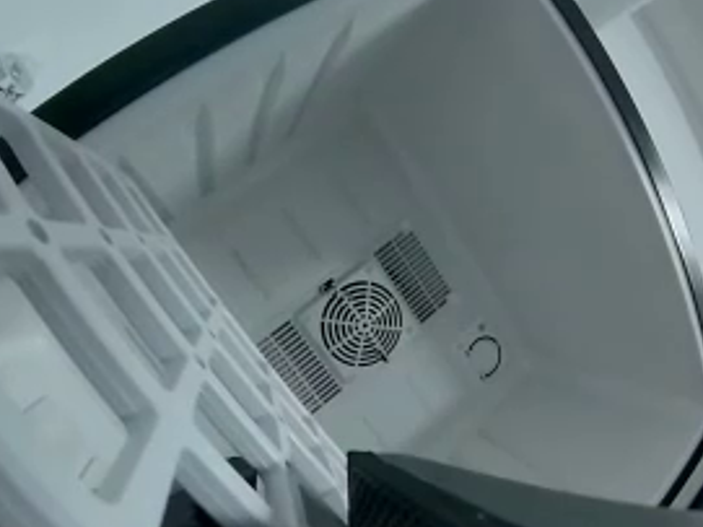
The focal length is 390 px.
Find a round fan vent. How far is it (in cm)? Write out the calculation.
Location: (361, 320)
Opposite edges: (361, 281), (361, 367)
Size in pixels = 367 - 281 = 86 px
Real size ≈ 8.3 cm
Depth = focal length × real size / size in pixels = 390 × 8.3 / 86 = 37.6 cm
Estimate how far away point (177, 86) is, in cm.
13.6
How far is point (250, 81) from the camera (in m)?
0.164
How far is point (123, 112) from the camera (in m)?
0.130
